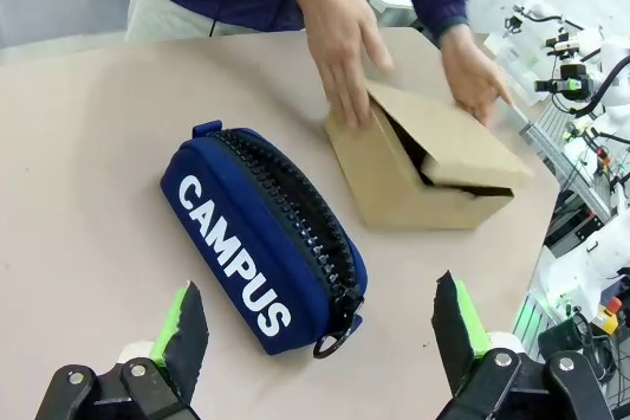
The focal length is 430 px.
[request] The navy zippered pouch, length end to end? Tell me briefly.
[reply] close to 0.22 meters
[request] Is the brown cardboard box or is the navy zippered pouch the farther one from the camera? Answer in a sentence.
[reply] That's the brown cardboard box.
